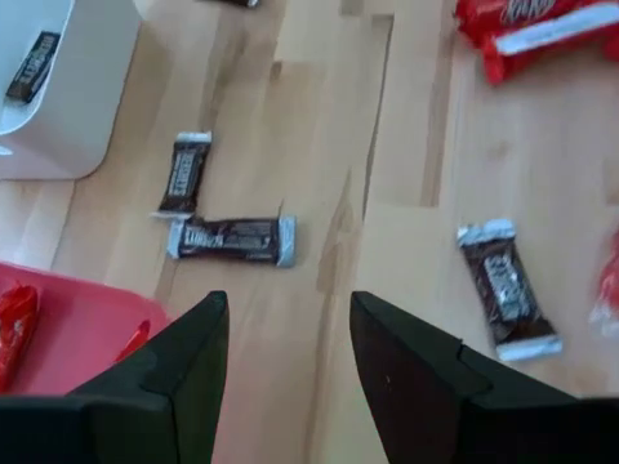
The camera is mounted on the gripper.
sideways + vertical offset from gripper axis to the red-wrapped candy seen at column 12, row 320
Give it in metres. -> left by 0.178 m, down by 0.099 m
